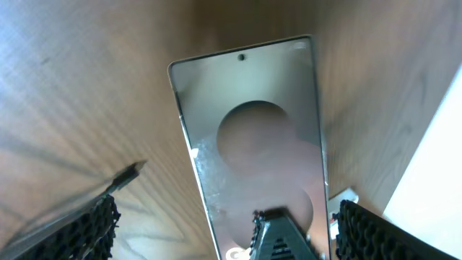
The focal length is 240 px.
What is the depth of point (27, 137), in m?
0.16
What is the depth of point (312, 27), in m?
0.21
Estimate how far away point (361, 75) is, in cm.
28.9
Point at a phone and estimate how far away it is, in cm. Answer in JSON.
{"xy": [246, 91], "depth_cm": 12.1}
